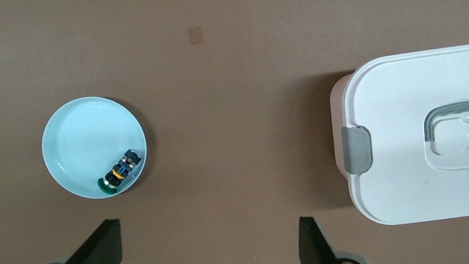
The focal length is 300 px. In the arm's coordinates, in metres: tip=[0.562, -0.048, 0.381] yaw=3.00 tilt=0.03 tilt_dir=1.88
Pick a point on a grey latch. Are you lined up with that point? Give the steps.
Grey latch: at (357, 149)
Spot straight below the gripper: (222, 118)
Error right in the picture ≈ 0.182 m
Error up in the picture ≈ -0.023 m
Picture right, in the arm's axes = (cos(yaw), sin(yaw)) = (cos(3.00), sin(3.00)) = (-0.990, 0.141)
Picture up, in the arm's axes = (-sin(yaw), cos(yaw)) = (-0.141, -0.990)
Move = error right · picture right + error up · picture up = 0.182 · (-0.990, 0.141) + (-0.023) · (-0.141, -0.990) = (-0.177, 0.048) m
Target = tip + move = (0.562, -0.048) + (-0.177, 0.048) = (0.385, 0.000) m
Length of the move = √((-0.177)² + 0.048²) = 0.183 m
Lined up (within 0.02 m)? 0.183 ≥ 0.02, so no
